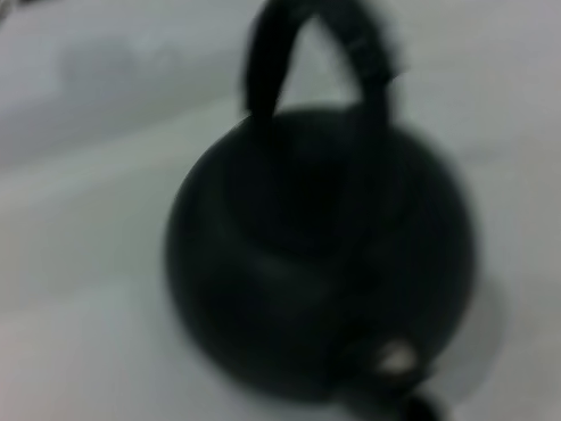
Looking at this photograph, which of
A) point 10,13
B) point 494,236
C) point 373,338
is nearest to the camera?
point 373,338

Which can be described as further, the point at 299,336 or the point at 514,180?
the point at 514,180

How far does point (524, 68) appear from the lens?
0.442 metres

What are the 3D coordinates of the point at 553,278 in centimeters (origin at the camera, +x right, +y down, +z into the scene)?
(13.0, 3.2, 33.6)

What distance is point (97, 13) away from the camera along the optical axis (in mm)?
512

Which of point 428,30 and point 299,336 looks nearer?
point 299,336

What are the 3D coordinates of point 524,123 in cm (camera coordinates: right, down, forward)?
(14.1, -5.1, 41.0)

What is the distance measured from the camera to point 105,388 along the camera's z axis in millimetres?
307

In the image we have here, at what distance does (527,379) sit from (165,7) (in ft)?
1.188

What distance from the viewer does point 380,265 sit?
0.264 m

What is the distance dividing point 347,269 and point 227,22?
291 mm

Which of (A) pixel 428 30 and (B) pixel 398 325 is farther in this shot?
(A) pixel 428 30

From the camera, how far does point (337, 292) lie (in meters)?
0.259

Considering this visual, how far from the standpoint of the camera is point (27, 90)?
17.95 inches

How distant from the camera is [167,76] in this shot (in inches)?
18.03

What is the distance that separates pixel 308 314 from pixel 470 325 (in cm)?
9.9

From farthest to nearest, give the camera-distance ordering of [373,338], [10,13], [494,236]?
[10,13]
[494,236]
[373,338]

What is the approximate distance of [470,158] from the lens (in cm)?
39.4

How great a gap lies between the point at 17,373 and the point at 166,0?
312 mm

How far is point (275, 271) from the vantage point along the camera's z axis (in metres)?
0.262

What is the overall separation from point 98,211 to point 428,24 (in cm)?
25.8

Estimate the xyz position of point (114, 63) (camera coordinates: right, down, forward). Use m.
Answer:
(-0.114, -0.101, 0.471)

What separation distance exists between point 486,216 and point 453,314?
99 mm
